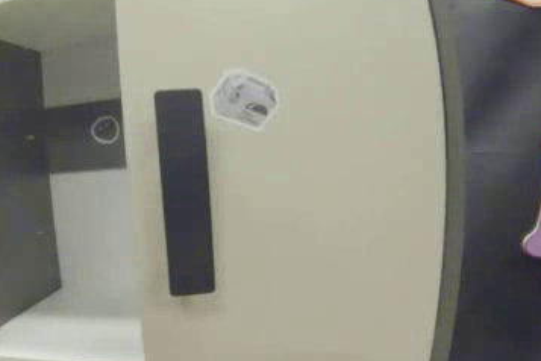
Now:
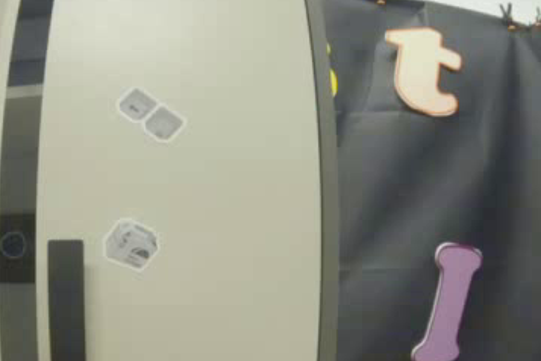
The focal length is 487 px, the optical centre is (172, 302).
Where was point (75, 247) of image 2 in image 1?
[193, 98]
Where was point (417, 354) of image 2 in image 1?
[528, 244]
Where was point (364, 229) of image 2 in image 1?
[471, 110]
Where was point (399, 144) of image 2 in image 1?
[497, 32]
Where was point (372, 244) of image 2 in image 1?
[479, 127]
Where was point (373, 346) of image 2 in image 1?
[482, 233]
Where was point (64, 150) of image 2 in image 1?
[159, 9]
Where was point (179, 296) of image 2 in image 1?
[299, 155]
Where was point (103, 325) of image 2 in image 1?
[219, 187]
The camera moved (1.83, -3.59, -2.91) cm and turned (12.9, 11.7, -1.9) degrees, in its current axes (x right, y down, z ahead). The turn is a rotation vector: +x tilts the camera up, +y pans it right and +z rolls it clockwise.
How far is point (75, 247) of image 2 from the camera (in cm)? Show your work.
In image 1: (193, 98)
Lens distortion: too large to triangulate
Depth ≈ 35.1 cm
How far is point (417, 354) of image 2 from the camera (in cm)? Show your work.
In image 1: (528, 244)
Lens distortion: too large to triangulate
Depth ≈ 94.7 cm
